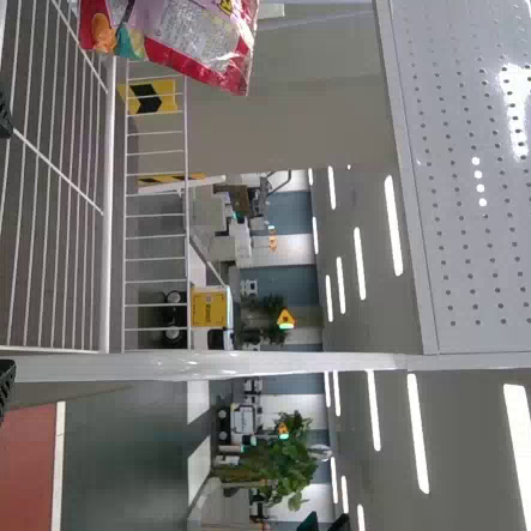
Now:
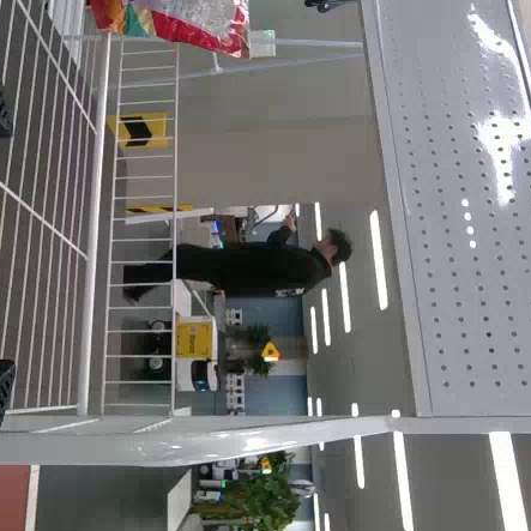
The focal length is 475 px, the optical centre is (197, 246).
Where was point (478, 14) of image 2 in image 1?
out of view
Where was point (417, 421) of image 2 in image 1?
[425, 358]
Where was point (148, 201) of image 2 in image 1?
[159, 173]
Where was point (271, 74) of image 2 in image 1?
[280, 36]
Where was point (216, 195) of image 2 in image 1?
[227, 163]
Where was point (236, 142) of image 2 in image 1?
[246, 106]
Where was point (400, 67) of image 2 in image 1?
[408, 14]
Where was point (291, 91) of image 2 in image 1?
[301, 52]
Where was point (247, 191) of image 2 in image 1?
[259, 157]
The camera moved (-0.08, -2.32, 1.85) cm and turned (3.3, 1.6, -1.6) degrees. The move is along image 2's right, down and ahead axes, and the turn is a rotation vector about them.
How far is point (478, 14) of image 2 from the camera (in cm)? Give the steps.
Same point in image 1: out of view, so can't triangulate
Depth by eye ≈ 59.3 cm
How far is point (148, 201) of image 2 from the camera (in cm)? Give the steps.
Same point in image 1: (159, 173)
Lens distortion: small
Without the rotation = (159, 173) rotated by (-3.3, -1.6, 1.6) degrees = (148, 199)
Shift in y = 199 - 201 = -2 px, too small to triangulate
Depth by eye ≈ 242.2 cm
